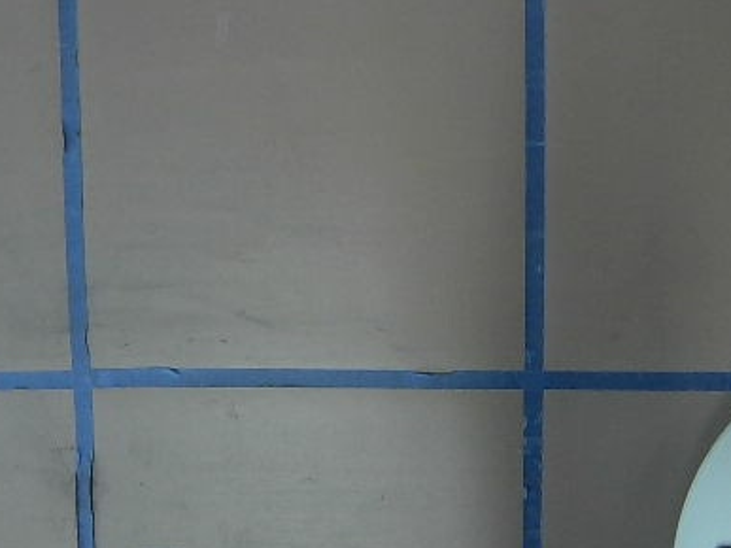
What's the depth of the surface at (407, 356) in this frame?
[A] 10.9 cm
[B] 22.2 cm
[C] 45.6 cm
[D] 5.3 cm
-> C
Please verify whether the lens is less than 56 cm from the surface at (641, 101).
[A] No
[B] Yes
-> B
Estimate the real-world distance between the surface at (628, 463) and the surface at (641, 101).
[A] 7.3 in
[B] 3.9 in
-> A
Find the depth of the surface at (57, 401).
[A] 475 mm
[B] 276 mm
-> A
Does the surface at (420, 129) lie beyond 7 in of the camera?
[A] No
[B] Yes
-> B
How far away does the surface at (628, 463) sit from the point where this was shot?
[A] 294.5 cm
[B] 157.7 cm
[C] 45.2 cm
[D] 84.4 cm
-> C
